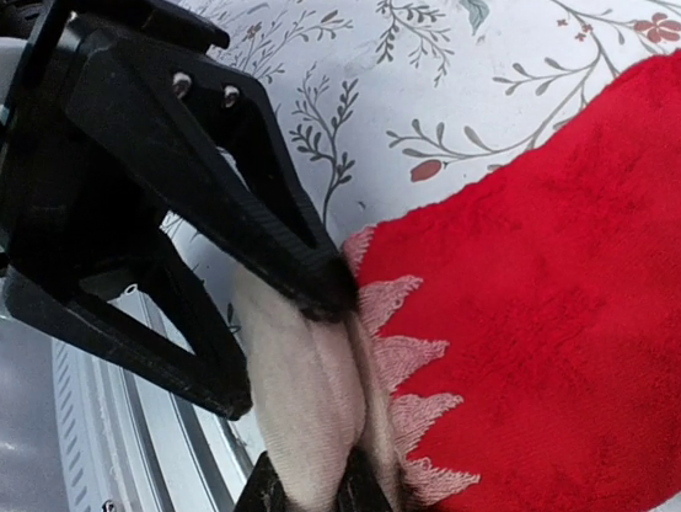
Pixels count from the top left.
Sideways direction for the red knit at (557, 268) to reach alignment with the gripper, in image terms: left.
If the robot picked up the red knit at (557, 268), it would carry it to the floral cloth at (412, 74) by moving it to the left in the frame.
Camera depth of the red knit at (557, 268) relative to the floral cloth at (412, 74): closer.
